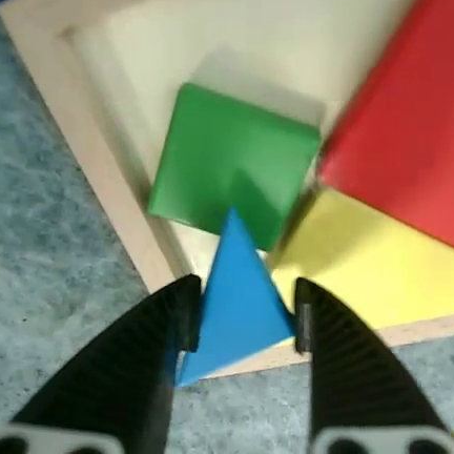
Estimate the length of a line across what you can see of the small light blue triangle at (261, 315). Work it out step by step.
True size ≈ 2.3 cm
Opposite edges: (204, 297), (295, 326)
Size in the image = √((295 - 204)² + (326 - 297)²) = 96 px
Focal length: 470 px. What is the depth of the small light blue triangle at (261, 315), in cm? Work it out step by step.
Distance = focal length × true size / size in the image = 470 × 2.3 / 96 = 11.3 cm
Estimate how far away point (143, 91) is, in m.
0.12
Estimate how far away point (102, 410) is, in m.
0.08
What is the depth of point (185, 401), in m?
0.17
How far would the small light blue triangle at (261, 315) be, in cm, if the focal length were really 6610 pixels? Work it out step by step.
Distance = focal length × true size / size in the image = 6610 × 2.3 / 96 = 158.4 cm
